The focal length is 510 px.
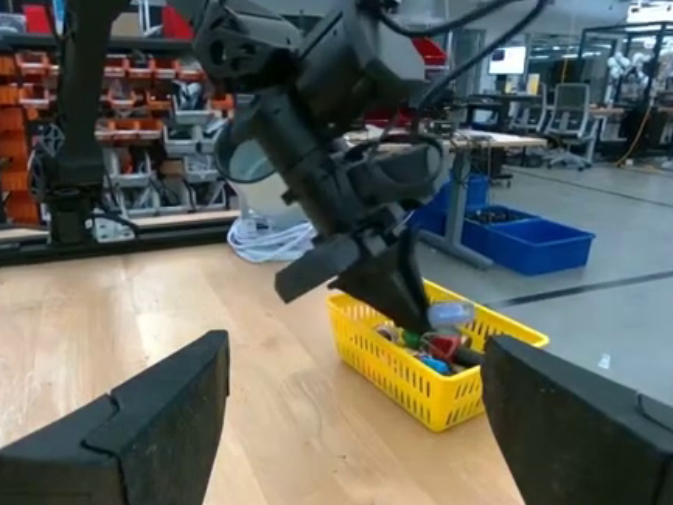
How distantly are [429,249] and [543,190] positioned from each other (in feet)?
7.063

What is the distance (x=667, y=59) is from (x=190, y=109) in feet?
16.272

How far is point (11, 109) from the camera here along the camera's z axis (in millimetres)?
2105

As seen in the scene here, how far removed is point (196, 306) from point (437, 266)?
2.545m

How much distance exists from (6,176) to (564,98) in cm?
478.8

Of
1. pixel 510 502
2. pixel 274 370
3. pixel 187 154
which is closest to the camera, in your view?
pixel 510 502

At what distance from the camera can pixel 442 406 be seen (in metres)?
0.348

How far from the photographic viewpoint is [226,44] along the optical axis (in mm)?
360

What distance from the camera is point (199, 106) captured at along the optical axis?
214.2cm

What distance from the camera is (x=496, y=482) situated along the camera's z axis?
0.320m

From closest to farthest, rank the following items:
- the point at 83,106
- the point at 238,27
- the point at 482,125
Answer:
the point at 238,27, the point at 83,106, the point at 482,125

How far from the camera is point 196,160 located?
7.234 ft

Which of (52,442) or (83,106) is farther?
(83,106)

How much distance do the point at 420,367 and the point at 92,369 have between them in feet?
0.903

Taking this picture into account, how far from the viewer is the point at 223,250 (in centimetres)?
71.5

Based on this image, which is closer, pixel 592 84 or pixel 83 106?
pixel 83 106

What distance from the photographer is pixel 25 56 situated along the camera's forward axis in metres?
2.076

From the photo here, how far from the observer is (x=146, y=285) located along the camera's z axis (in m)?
0.589

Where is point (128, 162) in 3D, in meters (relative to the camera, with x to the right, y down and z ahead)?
(-0.918, -0.396, 2.163)

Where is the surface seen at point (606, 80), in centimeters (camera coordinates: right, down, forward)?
(262.3, -168.1, 511.4)

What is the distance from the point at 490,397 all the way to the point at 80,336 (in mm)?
465

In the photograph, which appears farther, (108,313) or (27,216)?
(27,216)

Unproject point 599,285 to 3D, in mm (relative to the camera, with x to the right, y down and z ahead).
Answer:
(1393, 176, 2772)
